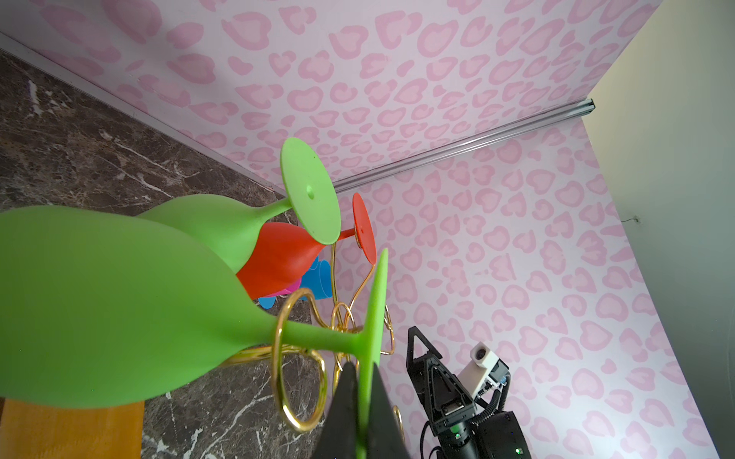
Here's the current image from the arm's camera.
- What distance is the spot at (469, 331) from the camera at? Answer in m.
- Somewhere near 0.779 m.
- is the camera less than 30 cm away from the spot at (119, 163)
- no
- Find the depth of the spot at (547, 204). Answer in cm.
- Roughly 76.3 cm.
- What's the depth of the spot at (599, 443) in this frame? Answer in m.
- 0.658 m from the camera.
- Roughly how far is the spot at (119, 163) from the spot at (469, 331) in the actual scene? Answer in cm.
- 88.7 cm
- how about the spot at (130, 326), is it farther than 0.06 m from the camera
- yes
